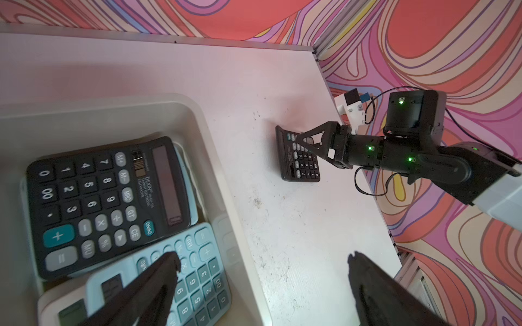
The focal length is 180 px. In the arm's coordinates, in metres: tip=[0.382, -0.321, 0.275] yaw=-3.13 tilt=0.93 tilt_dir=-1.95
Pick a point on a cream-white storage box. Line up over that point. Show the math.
Cream-white storage box: at (215, 157)
Spot straight below the gripper: (199, 245)
Offset right in the picture ≈ -0.005 m (measured parallel to the ground, though from here the point appears right of the landing spot)
Offset up in the picture ≈ 0.094 m
Picture right, in the arm's axes = (cos(yaw), sin(yaw)) = (cos(-3.13), sin(-3.13)) = (-1.000, -0.012)
Picture up, in the arm's axes = (-sin(yaw), cos(yaw)) = (0.012, -1.000)
Move = offset right · picture right + offset up · picture up = -0.005 · (-1.000, -0.012) + 0.094 · (0.012, -1.000) = (0.006, -0.094) m
Goal = tip + move = (0.382, -0.321) + (0.006, -0.094) = (0.388, -0.415) m
Distance to move = √(0.006² + (-0.094)²) = 0.094 m
Lined up before the move (within 0.02 m)? 0.094 ≥ 0.02, so no
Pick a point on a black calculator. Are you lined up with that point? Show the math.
Black calculator: at (107, 203)
Spot straight below the gripper: (199, 245)
Offset right in the picture ≈ -0.108 m
Offset up in the picture ≈ 0.044 m
Picture right, in the arm's axes = (cos(yaw), sin(yaw)) = (cos(-3.13), sin(-3.13)) = (-1.000, -0.012)
Picture up, in the arm's axes = (-sin(yaw), cos(yaw)) = (0.012, -1.000)
Move = offset right · picture right + offset up · picture up = -0.108 · (-1.000, -0.012) + 0.044 · (0.012, -1.000) = (0.109, -0.043) m
Goal = tip + move = (0.382, -0.321) + (0.109, -0.043) = (0.491, -0.364) m
Distance to move = √(0.109² + (-0.043)²) = 0.117 m
Lined up (within 0.02 m)? 0.117 ≥ 0.02, so no
